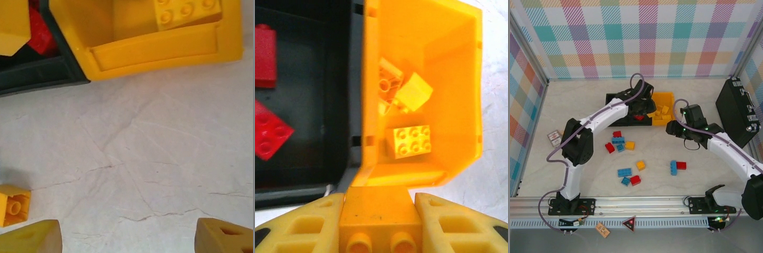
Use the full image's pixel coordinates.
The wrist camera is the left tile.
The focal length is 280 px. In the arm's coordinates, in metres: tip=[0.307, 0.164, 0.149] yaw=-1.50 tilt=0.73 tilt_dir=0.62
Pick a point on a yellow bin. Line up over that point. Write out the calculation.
Yellow bin: pixel (162, 53)
Where the gripper would land: (202, 196)
Gap right in the image ≈ -0.016 m
Gap up in the image ≈ 0.103 m
Image right, in the arm's axes = (cos(yaw), sin(yaw)) = (cos(-1.50), sin(-1.50)) = (0.071, -0.997)
Image up, in the arm's axes = (-sin(yaw), cos(yaw)) = (0.997, 0.071)
Move = gap right × image right + gap up × image up = -0.016 × (0.071, -0.997) + 0.103 × (0.997, 0.071) = (0.102, 0.023) m
Target = tip + move = (0.307, 0.164) + (0.102, 0.023) = (0.409, 0.187) m
Length of the move = √(0.102² + 0.023²) = 0.105 m
Lined up before the move (within 0.02 m)? 0.105 ≥ 0.02, so no
